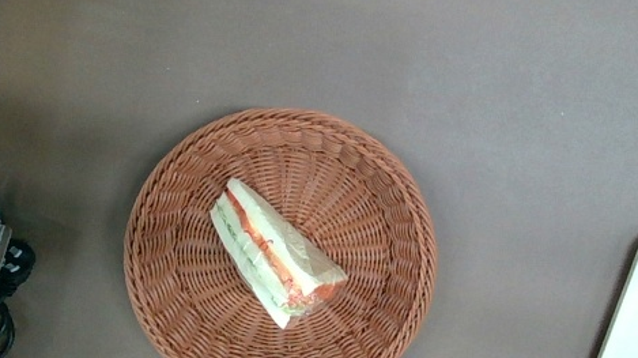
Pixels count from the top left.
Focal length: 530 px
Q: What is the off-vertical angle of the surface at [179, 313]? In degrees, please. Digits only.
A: 35
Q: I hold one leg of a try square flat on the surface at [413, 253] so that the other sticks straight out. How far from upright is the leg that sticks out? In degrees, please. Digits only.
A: 54
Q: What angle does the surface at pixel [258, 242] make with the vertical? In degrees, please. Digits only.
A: 50
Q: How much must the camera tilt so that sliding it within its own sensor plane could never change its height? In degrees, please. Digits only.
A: 7
